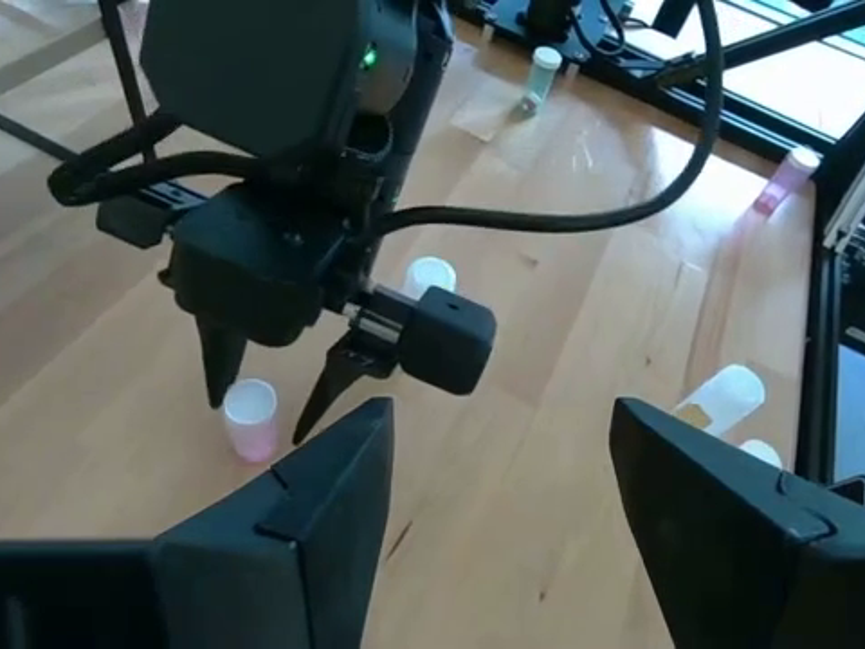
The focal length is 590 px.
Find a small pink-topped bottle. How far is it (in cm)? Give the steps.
Position in the image: (249, 419)
Opposite edges: (222, 420), (274, 420)
Span in the image = 274 - 222 = 52 px
True span ~ 2.6 cm
Distance from the camera = focal length * true span / span in the image = 590 * 2.6 / 52 = 29.5 cm
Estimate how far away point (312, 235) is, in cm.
21.0
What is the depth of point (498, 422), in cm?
39.8
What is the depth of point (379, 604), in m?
0.320
